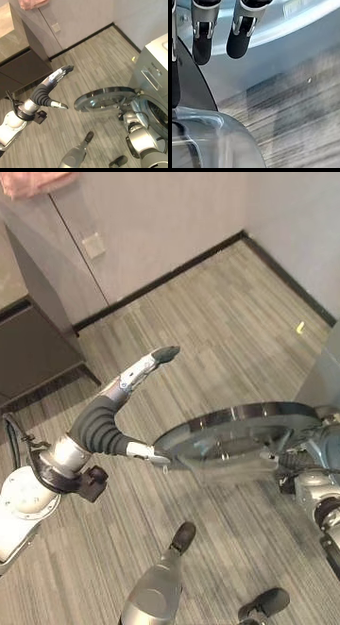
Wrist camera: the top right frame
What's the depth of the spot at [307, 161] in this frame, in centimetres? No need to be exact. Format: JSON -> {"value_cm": 52}
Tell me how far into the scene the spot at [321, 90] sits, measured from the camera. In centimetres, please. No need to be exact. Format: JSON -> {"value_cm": 55}
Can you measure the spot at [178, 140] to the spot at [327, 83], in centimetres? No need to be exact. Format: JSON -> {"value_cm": 47}
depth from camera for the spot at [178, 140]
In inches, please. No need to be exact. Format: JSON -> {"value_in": 5}
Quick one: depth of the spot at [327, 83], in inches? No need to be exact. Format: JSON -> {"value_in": 22}
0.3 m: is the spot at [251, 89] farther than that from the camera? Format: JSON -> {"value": true}
